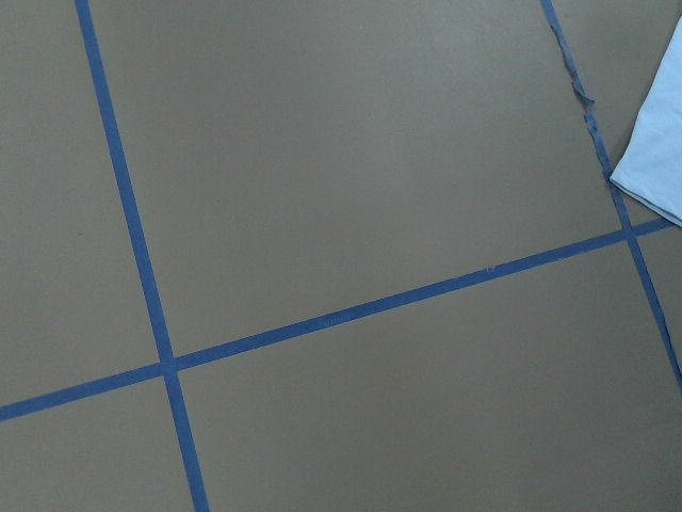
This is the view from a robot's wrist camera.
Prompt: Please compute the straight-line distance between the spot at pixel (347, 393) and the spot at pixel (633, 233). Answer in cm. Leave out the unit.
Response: 28.8

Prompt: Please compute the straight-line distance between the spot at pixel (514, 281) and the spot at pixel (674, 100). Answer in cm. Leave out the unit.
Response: 24.2

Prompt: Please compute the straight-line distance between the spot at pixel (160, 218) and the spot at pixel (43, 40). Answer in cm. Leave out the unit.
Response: 17.5

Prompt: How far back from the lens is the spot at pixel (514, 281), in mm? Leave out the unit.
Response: 416

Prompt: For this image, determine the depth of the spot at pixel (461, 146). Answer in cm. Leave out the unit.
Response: 42.9

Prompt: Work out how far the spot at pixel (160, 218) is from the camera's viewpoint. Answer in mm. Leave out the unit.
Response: 387

